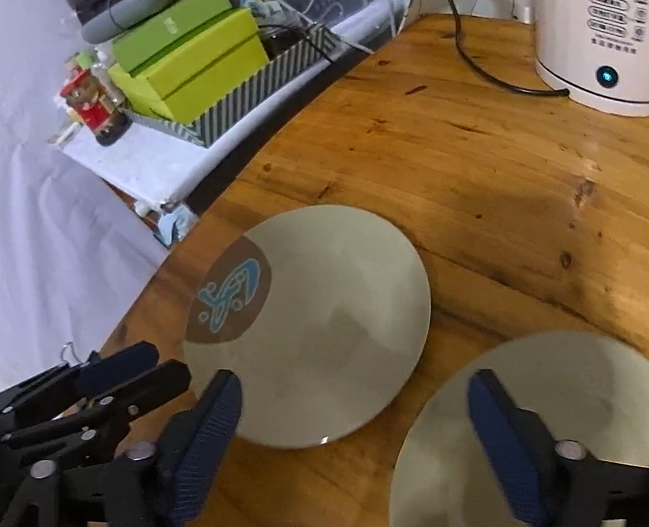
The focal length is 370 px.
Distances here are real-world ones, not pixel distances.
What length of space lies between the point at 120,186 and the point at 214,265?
28.9cm

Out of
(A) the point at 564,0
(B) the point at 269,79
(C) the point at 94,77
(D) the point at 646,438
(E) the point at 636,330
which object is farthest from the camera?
(C) the point at 94,77

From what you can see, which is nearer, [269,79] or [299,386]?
[299,386]

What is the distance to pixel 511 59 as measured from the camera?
31.1 cm

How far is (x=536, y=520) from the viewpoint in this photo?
0.057 metres

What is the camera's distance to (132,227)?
104.5cm

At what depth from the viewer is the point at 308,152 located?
1.020 feet

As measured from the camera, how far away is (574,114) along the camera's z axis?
0.795 feet

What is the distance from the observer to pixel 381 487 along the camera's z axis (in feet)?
0.509

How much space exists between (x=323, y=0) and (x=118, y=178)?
38.9cm

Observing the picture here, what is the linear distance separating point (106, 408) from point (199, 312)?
0.329 ft

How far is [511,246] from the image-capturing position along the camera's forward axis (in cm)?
20.1

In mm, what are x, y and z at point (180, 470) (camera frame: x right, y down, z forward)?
(-33, 45, 68)

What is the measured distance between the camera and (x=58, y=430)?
117 millimetres

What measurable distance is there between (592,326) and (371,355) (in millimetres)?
122

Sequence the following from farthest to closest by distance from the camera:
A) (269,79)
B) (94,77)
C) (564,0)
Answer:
(94,77), (269,79), (564,0)

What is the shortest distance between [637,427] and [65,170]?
1148mm

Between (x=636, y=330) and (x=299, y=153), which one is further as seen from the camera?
(x=299, y=153)

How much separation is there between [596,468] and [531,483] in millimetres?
16

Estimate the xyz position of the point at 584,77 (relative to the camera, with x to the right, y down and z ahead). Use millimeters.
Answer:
(214, -161, 226)

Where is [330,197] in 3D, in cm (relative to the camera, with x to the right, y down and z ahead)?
(0.4, -4.9, 27.2)

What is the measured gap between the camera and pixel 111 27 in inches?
13.12

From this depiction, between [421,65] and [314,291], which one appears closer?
[314,291]
